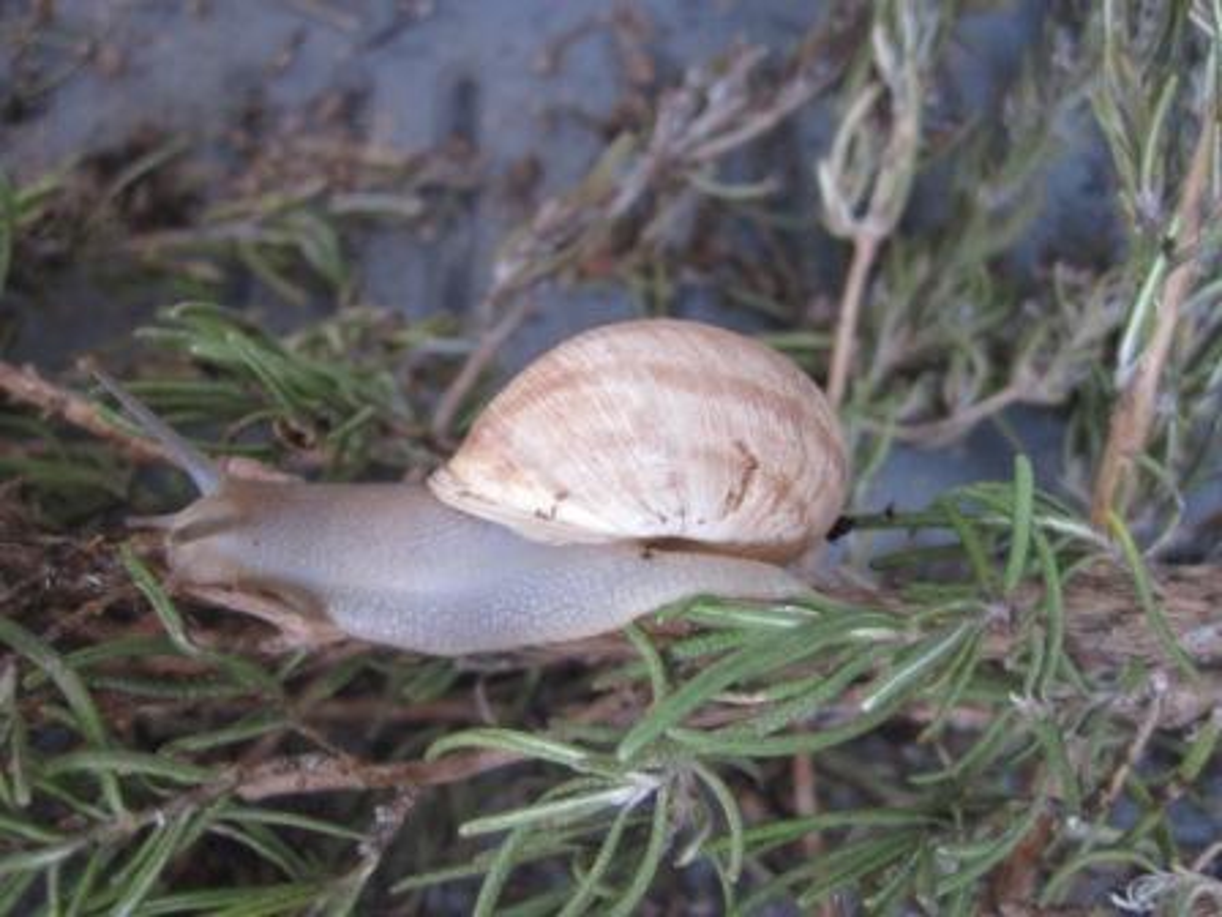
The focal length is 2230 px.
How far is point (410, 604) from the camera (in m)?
0.164
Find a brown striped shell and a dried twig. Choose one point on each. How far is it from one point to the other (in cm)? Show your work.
Brown striped shell: at (658, 446), depth ≈ 15.9 cm
Dried twig: at (634, 189), depth ≈ 19.2 cm
Gap in the image plane ≈ 2.2 cm
Depth gap = 19.2 - 15.9 = 3.3 cm
Straight-line distance = √(gap in the image plane² + depth gap²) = √(2.2² + 3.3²) = 4.0 cm
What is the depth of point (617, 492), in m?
0.160
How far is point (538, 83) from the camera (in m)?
0.221
